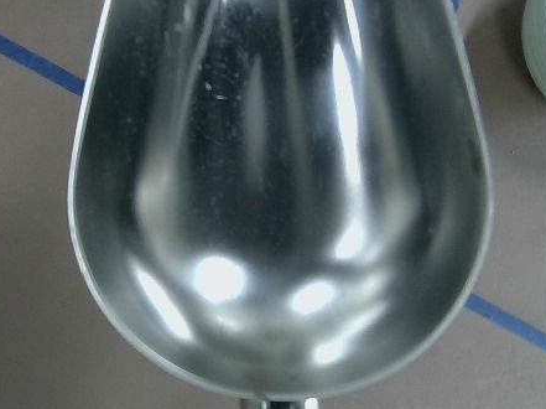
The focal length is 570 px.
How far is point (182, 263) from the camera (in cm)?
14.6
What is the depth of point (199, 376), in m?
0.13
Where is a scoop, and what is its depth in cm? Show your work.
Pixel: (279, 181)
Opposite edges: (72, 234), (487, 234)
Span in the image = 487 - 72 = 415 px
Real span ~ 10.3 cm
Depth = focal length * real span / span in the image = 570 * 10.3 / 415 = 14.1 cm
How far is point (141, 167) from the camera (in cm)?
15.1
